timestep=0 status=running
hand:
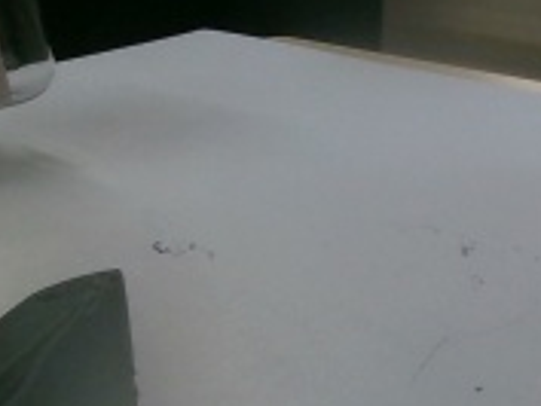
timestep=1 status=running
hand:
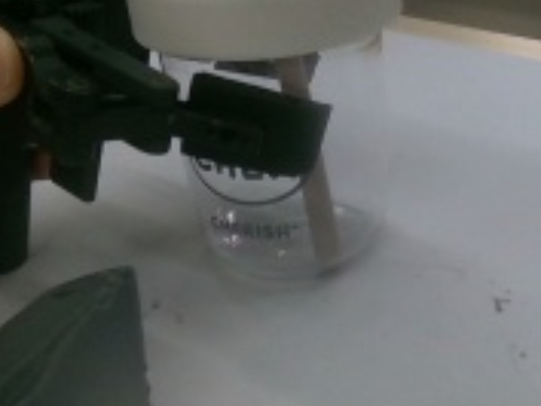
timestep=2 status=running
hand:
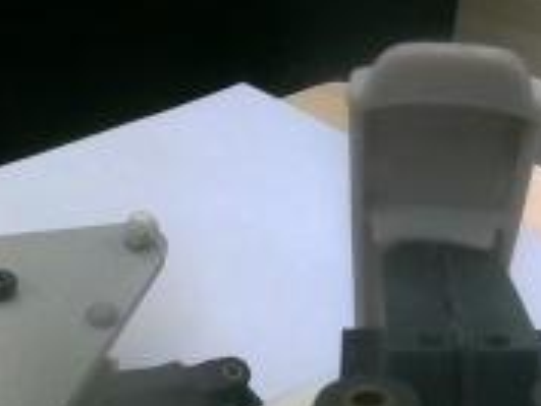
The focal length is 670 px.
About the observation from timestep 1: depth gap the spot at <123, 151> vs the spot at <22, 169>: 0.10 m
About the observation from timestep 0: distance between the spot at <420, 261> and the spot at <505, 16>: 1.47 m
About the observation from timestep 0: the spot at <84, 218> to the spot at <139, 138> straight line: 0.11 m
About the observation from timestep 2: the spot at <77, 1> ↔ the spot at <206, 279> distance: 0.50 m
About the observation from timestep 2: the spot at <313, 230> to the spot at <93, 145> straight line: 0.18 m
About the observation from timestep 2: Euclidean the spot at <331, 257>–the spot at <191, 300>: 0.08 m
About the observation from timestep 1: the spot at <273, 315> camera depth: 0.22 m
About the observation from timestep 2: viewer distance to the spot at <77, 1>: 0.74 m
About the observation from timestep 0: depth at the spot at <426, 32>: 1.73 m
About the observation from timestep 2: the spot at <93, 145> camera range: 0.47 m
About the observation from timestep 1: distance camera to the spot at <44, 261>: 0.27 m
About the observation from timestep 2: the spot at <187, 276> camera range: 0.35 m
